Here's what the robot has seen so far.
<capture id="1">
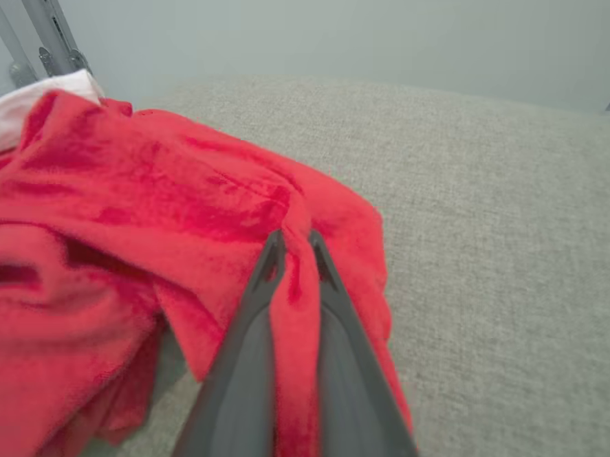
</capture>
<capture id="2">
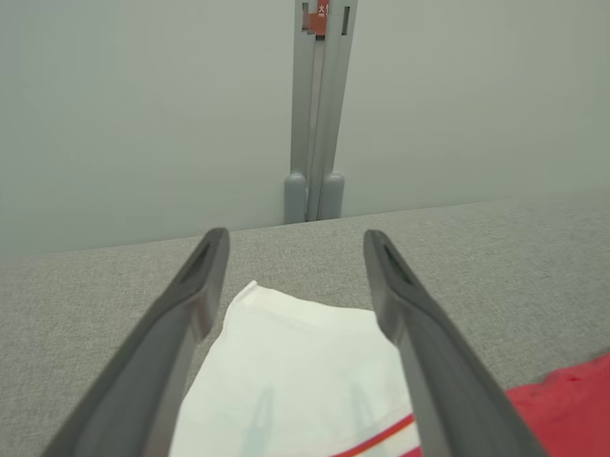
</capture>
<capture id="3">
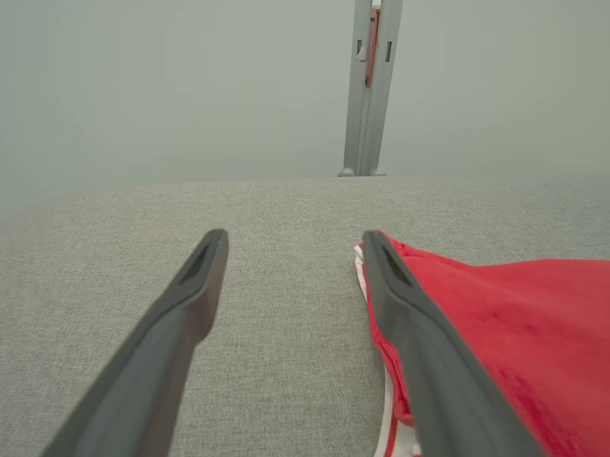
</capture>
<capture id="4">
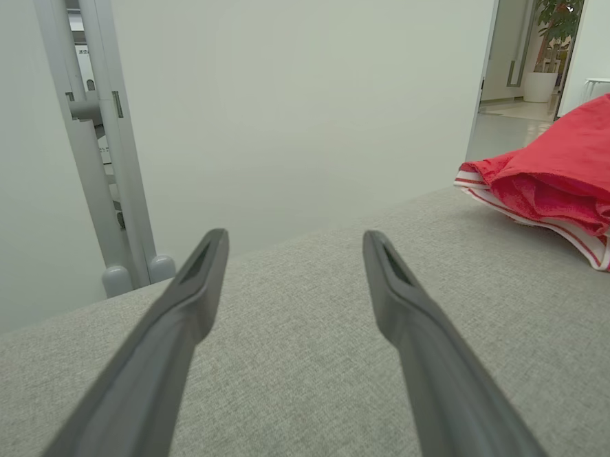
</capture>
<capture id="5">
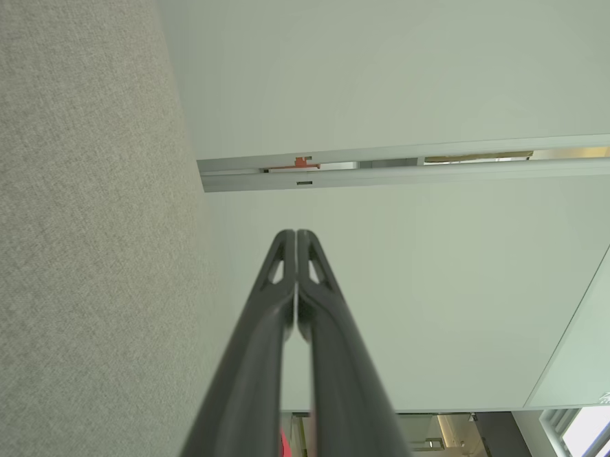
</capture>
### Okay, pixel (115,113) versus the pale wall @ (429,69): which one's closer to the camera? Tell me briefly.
pixel (115,113)

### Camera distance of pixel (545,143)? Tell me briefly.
I'd say 70.6 centimetres.

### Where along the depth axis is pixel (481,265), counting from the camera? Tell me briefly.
Approximately 87.4 centimetres.

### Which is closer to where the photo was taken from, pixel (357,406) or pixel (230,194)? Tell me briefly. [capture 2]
Closer: pixel (357,406)

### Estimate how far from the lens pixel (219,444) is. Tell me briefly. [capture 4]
Its depth is about 14.4 centimetres.

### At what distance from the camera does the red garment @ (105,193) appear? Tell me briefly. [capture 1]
9.6 centimetres, roughly.

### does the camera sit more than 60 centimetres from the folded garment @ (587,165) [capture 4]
No.

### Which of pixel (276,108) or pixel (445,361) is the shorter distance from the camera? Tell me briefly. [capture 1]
Pixel (445,361), it seems.

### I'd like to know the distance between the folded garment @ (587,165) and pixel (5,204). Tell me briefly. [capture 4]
Somewhere around 64.5 centimetres.

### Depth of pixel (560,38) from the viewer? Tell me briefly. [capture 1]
44.2 centimetres or so.

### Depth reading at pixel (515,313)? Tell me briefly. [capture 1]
The camera is 11.9 centimetres from pixel (515,313).

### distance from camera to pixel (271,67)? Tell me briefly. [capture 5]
Depth: 63.5 centimetres.

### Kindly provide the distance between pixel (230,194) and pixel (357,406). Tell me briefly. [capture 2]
Somewhere around 47.1 centimetres.

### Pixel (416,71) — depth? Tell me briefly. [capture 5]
Approximately 64.0 centimetres.

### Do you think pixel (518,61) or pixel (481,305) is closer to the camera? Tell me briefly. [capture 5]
Going with pixel (518,61).

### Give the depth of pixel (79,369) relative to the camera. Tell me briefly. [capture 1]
The camera is 8.0 centimetres from pixel (79,369).

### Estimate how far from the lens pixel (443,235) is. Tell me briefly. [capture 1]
Somewhere near 14.3 centimetres.

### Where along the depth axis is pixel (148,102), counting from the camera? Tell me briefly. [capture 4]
That's 46.3 centimetres.

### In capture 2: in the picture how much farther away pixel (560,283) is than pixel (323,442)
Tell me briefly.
About 9.8 centimetres.

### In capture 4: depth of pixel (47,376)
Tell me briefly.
Roughly 17.5 centimetres.

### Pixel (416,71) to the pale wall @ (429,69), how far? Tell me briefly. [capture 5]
I get 2.4 centimetres.

